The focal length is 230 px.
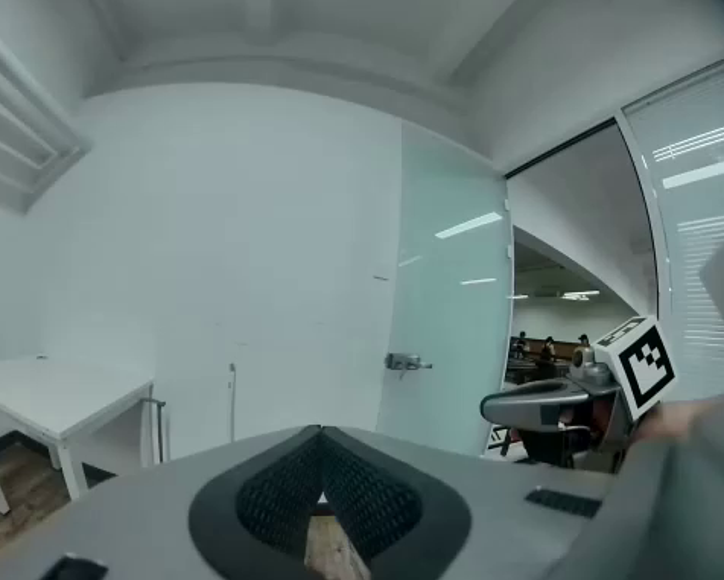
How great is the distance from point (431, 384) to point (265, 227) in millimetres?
1237

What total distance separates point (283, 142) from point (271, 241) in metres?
0.59

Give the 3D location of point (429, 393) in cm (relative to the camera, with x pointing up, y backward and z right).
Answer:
(-59.0, -125.5, 40.8)

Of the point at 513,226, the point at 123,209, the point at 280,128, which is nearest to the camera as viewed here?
the point at 123,209

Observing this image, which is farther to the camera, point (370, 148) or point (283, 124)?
point (370, 148)

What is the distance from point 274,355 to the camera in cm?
100.1

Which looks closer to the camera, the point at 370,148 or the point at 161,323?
the point at 161,323

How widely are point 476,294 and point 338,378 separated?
0.97 m

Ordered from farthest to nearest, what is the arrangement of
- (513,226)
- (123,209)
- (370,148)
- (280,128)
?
(513,226) > (370,148) > (280,128) > (123,209)

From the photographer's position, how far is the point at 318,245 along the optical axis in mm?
1130

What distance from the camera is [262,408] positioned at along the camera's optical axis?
950 millimetres

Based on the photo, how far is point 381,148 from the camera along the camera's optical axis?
132.7cm

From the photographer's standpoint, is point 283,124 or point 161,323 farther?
point 283,124

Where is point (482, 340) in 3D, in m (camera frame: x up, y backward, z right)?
(-0.302, -1.392, 0.774)

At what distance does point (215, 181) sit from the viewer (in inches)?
38.50

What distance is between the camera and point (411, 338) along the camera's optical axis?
124.2 cm

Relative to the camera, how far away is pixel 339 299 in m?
1.14

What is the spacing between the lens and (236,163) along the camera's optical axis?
102.4 cm

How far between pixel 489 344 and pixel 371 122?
1585 millimetres

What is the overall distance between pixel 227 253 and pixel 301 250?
1.185ft

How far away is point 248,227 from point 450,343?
1.27m

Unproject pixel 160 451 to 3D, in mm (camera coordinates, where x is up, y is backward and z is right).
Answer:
(-743, -658, -915)

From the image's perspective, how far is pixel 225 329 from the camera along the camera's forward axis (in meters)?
0.93
